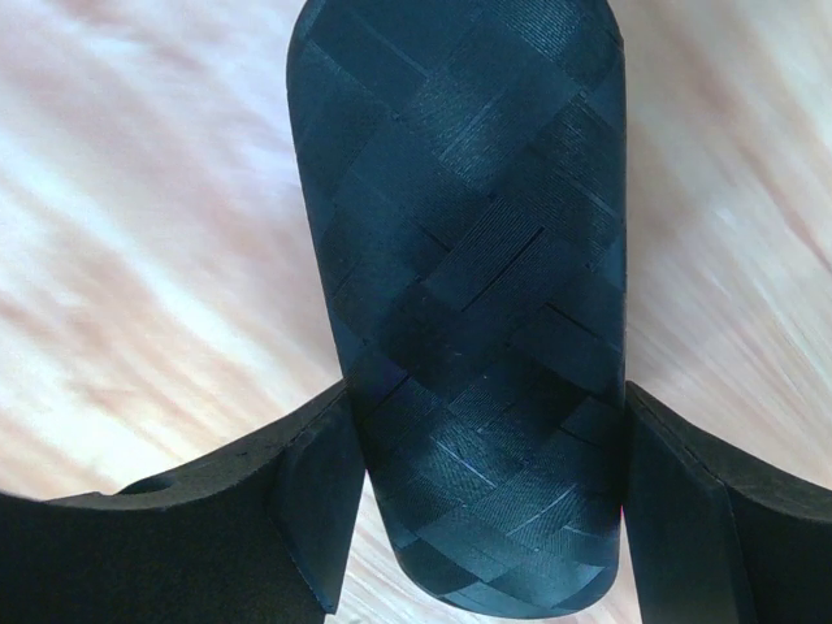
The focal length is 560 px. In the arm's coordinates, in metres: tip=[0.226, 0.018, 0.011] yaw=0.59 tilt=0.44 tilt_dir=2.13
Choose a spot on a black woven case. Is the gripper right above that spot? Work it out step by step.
Black woven case: pixel (455, 195)
Where the gripper would land: (495, 387)
Offset right in the image ≈ -0.008 m
Offset up in the image ≈ 0.057 m
Image right, in the arm's axes = (cos(yaw), sin(yaw)) = (cos(0.59), sin(0.59)) = (0.831, 0.556)
Image up, in the arm's axes = (-sin(yaw), cos(yaw)) = (-0.556, 0.831)
Move = offset right × image right + offset up × image up = -0.008 × (0.831, 0.556) + 0.057 × (-0.556, 0.831) = (-0.038, 0.043) m
Goal = tip + move = (0.226, 0.018) + (-0.038, 0.043) = (0.188, 0.061) m
Distance to move = √((-0.038)² + 0.043²) = 0.057 m
Lined up (within 0.02 m)? 0.057 ≥ 0.02, so no
